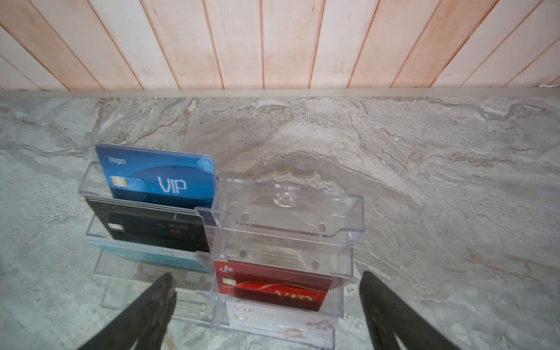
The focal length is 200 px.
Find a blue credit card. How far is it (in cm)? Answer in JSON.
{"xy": [164, 178], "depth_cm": 14.0}
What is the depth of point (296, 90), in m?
0.33
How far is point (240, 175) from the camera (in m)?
0.25
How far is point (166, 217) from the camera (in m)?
0.14
